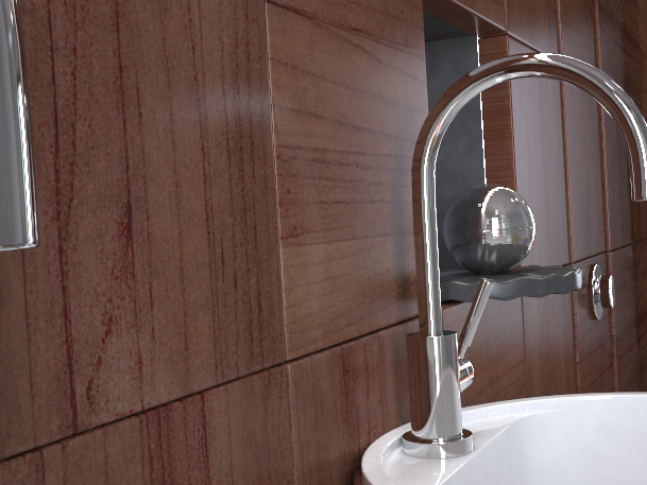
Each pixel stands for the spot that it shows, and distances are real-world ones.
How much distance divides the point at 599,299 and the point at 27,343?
1.32 metres

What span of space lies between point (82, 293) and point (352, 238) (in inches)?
12.5

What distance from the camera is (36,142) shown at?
0.44 metres

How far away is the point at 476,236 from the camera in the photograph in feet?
3.30

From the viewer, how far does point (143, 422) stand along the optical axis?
0.50 metres

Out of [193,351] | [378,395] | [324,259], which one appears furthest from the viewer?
[378,395]

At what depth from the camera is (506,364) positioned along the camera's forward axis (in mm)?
1127

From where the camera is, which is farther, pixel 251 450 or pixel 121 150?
pixel 251 450

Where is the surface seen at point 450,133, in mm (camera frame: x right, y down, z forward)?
(169, -145, 1241)

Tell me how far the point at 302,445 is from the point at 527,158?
0.72 metres

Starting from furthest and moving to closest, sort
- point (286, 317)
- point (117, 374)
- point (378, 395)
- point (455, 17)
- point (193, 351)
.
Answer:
1. point (455, 17)
2. point (378, 395)
3. point (286, 317)
4. point (193, 351)
5. point (117, 374)

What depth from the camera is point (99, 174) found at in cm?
47

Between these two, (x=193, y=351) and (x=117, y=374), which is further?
(x=193, y=351)

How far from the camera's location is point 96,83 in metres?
0.47

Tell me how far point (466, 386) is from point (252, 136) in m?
0.31

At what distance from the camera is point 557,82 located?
1.46m

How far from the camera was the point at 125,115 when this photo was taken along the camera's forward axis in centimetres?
50

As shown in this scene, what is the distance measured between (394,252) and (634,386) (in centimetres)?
133

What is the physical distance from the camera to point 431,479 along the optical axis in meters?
0.68

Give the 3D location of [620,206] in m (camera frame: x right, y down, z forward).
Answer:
(0.61, -0.07, 1.90)

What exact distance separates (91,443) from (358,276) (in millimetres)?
330

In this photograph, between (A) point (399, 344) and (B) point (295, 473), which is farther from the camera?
(A) point (399, 344)

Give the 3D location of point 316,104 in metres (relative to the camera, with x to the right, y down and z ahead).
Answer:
(-0.01, -0.10, 0.70)
